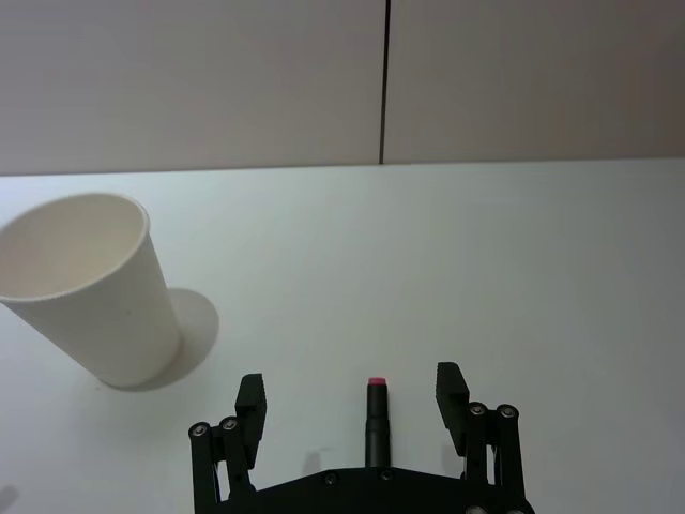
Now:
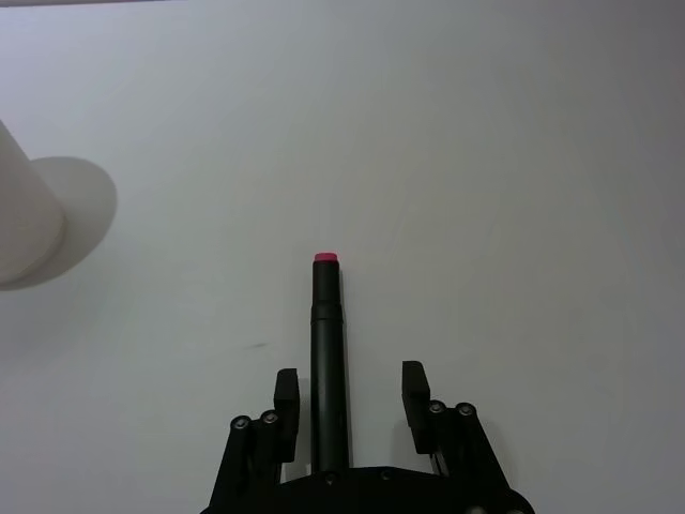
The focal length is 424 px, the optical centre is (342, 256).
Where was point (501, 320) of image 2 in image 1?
hidden
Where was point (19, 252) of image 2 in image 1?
[153, 365]
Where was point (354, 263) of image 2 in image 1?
[400, 392]
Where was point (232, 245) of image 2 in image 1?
[305, 370]
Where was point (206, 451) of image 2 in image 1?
out of view
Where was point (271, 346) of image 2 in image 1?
[333, 456]
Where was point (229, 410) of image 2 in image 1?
hidden
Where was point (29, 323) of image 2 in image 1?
[148, 422]
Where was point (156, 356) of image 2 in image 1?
hidden
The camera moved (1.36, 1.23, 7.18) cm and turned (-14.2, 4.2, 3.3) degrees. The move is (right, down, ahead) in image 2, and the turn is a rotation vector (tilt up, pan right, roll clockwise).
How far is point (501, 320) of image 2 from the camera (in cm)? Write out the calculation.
Match in image 1: hidden, so can't triangulate
Depth by eye ≈ 20.6 cm
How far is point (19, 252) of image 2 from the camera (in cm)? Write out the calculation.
Match in image 1: (153, 365)
Lens distortion: small
Without the rotation = (153, 365) rotated by (14.2, -4.2, -3.3) degrees = (126, 271)
Disparity in x = 126 - 19 = 107 px
Pixels from centre = 126 - 342 = -216 px
Depth = (focal length · move right - pixels from centre · move ahead) / disparity = (424 · 1.36 - (-216) · 7.18) / 107 = (576.64 - (-1550.88)) / 107 = 2127.52 / 107 = 19.9 cm
